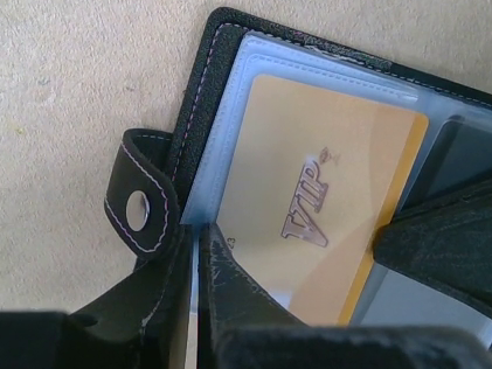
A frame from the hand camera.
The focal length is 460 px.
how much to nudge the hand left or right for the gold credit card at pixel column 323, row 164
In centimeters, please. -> 4.1 centimetres to the right.
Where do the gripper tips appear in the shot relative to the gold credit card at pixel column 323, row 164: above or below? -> Below.
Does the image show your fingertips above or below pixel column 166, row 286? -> Above.
